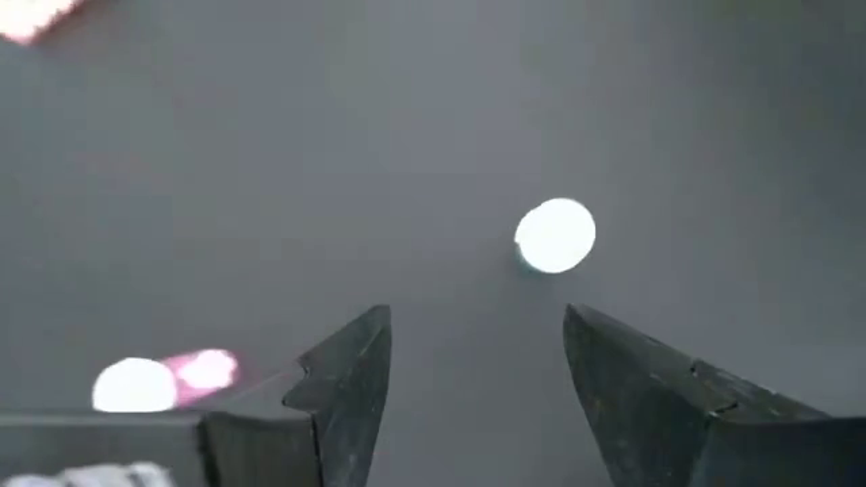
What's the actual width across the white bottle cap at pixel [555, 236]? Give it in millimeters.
about 31 millimeters
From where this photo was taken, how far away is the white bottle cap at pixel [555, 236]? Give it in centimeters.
about 17.4 centimeters
